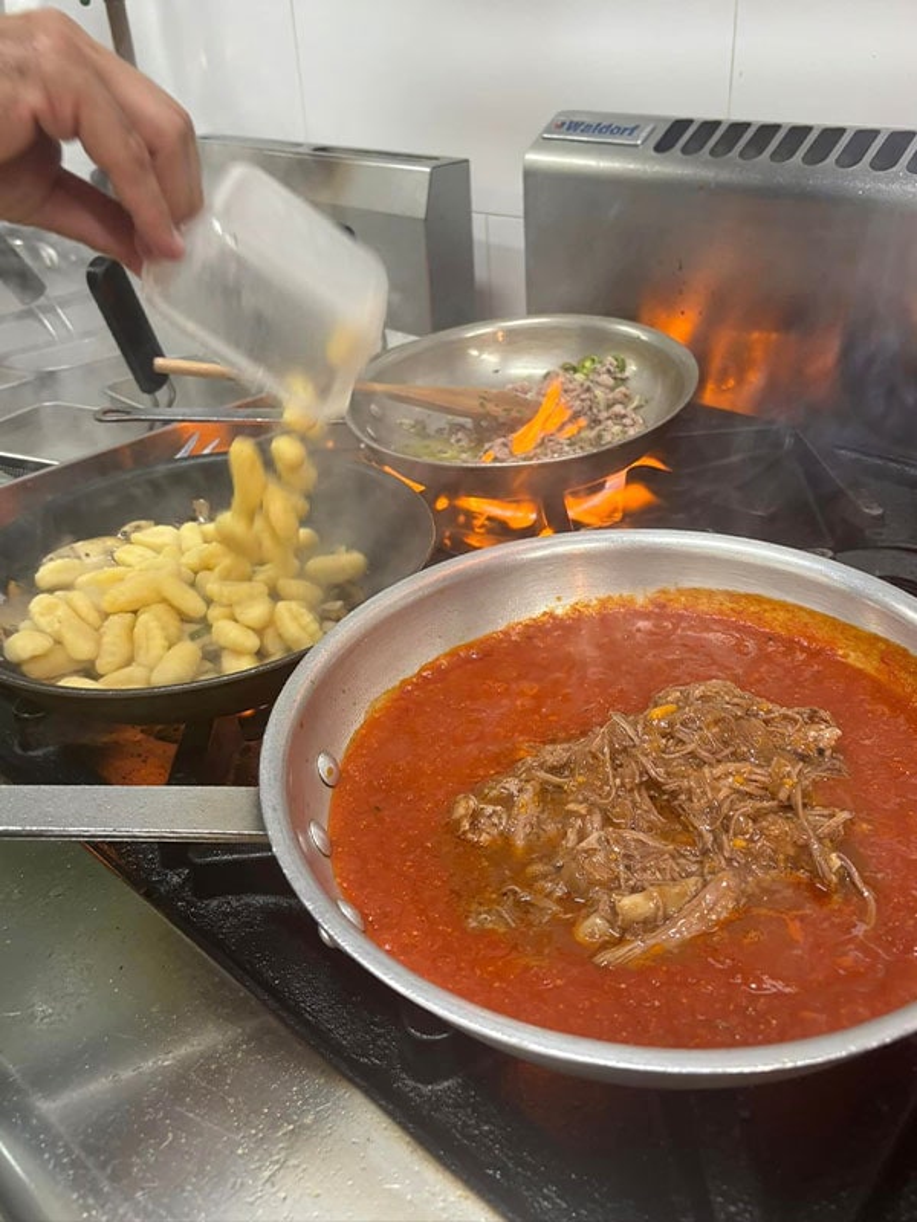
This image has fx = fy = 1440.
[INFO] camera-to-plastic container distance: 72.6 cm.
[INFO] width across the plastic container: 11.5 cm.
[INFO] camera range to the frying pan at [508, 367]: 108.4 cm.
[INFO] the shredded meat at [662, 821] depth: 65.4 cm.
